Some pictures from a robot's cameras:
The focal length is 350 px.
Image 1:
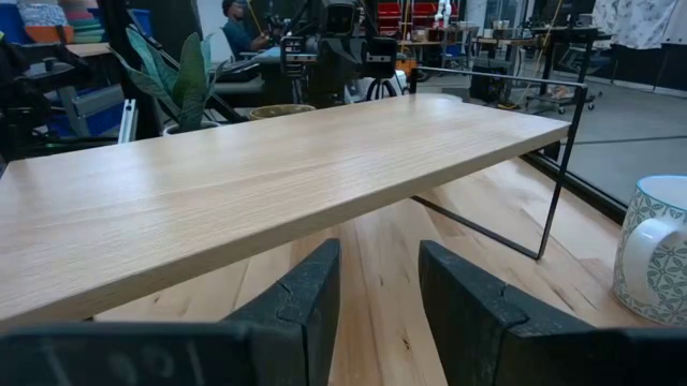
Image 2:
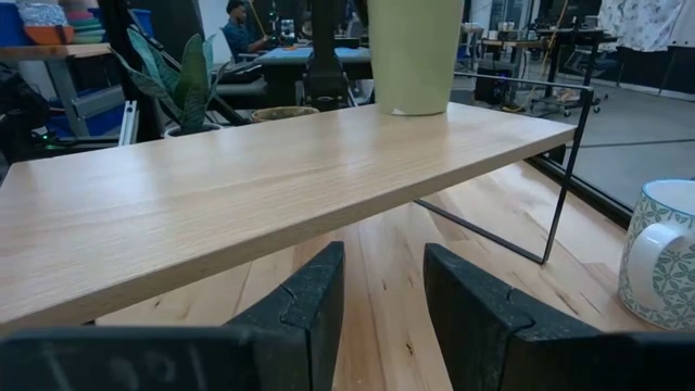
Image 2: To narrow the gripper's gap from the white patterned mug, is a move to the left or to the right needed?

right

